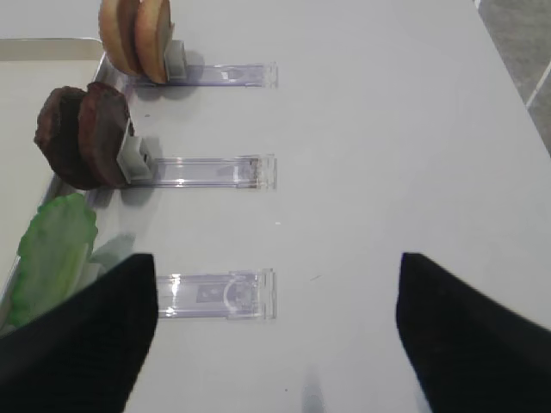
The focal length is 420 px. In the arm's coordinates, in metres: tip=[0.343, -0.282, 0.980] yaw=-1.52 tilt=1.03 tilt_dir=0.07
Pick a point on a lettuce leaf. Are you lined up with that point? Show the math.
Lettuce leaf: pixel (51, 254)
Where the gripper would land if lowered vertically: below the picture
Gap right in the picture ~ -0.148 m
Gap up in the picture ~ 0.080 m
Picture right, in the arm's axes = (cos(yaw), sin(yaw)) = (cos(-1.52), sin(-1.52)) = (0.051, -0.999)
Picture up, in the arm's axes = (-sin(yaw), cos(yaw)) = (0.999, 0.051)
Move = gap right * picture right + gap up * picture up = -0.148 * (0.051, -0.999) + 0.080 * (0.999, 0.051) = (0.072, 0.152) m
Goal = tip + move = (0.343, -0.282) + (0.072, 0.152) = (0.415, -0.130) m
Distance to move = sqrt(0.072**2 + 0.152**2) = 0.168 m
Lined up (within 0.02 m)? 0.168 >= 0.02, so no
